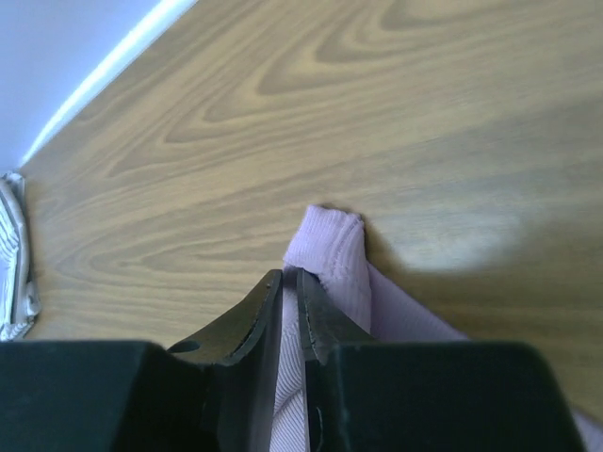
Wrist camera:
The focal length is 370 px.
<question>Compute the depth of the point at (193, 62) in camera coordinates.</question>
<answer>around 20.4 cm</answer>
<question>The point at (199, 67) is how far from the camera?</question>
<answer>around 20.0 cm</answer>
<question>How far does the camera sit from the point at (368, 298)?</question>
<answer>around 12.6 cm</answer>
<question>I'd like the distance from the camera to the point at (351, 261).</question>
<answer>around 12.6 cm</answer>
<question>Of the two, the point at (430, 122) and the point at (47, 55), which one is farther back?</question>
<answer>the point at (47, 55)</answer>
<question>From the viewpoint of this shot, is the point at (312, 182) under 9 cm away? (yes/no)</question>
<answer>no</answer>
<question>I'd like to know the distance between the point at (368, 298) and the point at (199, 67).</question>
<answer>around 15.5 cm</answer>
